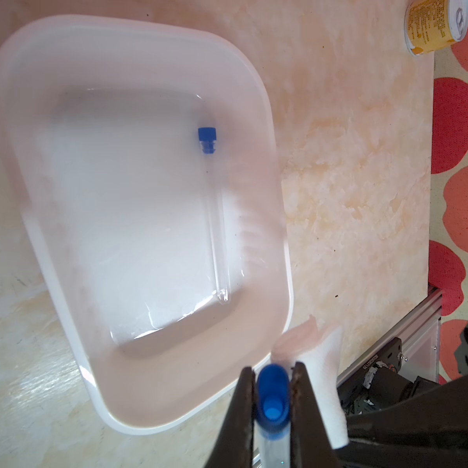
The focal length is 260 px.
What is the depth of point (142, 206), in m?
0.217
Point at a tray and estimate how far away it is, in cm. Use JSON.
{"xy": [146, 409], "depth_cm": 18.9}
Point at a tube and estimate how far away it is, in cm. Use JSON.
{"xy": [273, 405], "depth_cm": 8.3}
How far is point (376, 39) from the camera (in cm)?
37.8
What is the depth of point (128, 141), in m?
0.205
